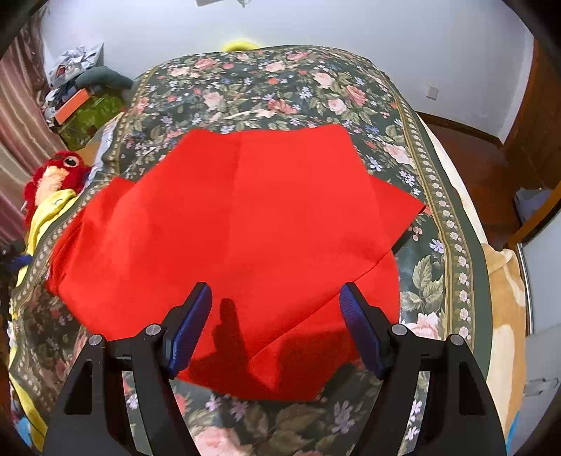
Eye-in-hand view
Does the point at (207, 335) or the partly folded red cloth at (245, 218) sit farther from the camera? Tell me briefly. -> The more distant is the partly folded red cloth at (245, 218).
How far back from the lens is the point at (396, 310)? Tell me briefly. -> The camera is 12.4cm from the point at (396, 310).
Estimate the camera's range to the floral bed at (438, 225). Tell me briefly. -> Estimated at 19.4cm.
